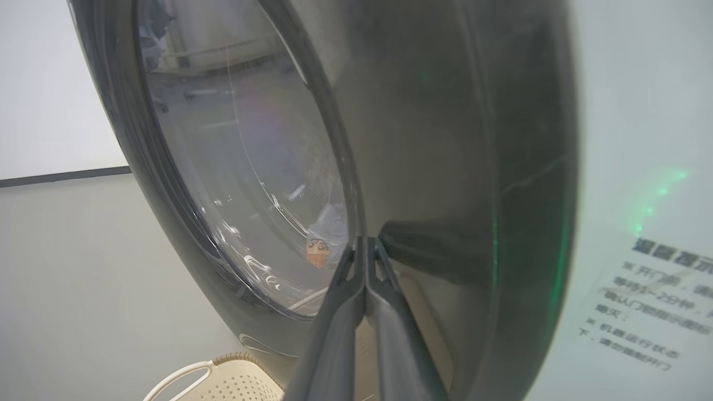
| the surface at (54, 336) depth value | 47.8 centimetres. |
